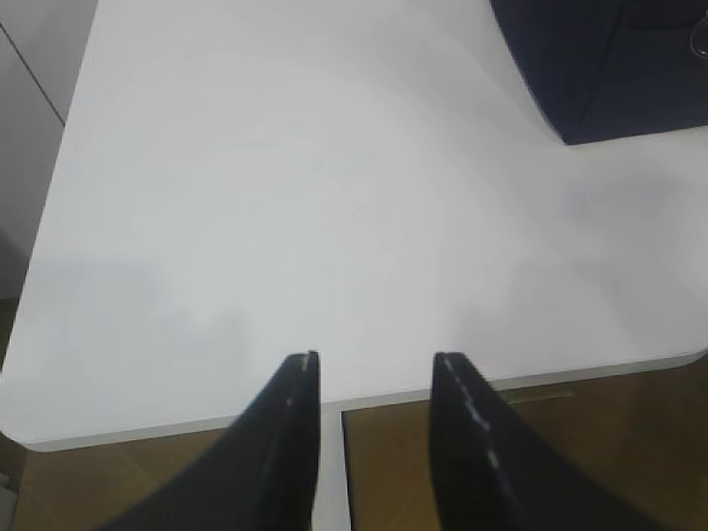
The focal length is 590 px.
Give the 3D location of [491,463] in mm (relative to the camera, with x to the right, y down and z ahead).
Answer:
(18, 26, 79)

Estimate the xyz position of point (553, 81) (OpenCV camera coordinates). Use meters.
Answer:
(0.141, -0.130, 0.416)

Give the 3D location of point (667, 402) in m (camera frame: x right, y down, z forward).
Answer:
(0.471, 0.205, 0.905)

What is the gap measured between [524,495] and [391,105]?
41.2 cm

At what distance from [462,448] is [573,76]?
36.0 cm

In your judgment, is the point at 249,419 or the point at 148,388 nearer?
the point at 249,419

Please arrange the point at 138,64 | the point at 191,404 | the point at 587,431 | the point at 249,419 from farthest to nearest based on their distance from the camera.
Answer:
1. the point at 587,431
2. the point at 138,64
3. the point at 191,404
4. the point at 249,419

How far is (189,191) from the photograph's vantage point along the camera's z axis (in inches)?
16.55

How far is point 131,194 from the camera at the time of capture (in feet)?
1.39

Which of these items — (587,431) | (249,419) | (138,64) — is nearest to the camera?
(249,419)

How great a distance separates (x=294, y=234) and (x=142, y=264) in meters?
0.10

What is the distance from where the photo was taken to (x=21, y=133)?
0.70m

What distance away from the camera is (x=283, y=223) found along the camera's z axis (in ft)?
1.31

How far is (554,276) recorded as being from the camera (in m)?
0.37

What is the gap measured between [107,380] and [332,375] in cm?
12.8

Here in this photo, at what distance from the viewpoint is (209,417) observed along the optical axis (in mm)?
329

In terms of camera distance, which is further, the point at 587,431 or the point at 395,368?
the point at 587,431

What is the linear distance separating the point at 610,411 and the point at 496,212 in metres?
0.64

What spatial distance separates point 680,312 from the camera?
349 mm

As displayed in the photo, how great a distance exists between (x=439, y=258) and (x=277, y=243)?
106mm

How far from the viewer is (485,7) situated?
1.685 feet

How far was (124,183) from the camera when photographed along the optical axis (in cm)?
42.9
